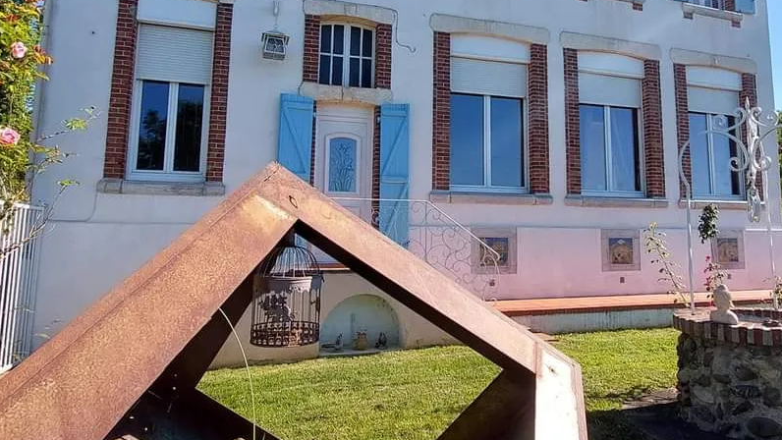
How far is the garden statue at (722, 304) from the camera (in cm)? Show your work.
Edges: (724, 284), (724, 323)
Actual size: about 29.4 cm
Size in pixels = 323 - 284 = 39 px
Focal length: about 590 px
Depth = focal length * actual size / size in pixels = 590 * 29.4 / 39 = 444.8 cm
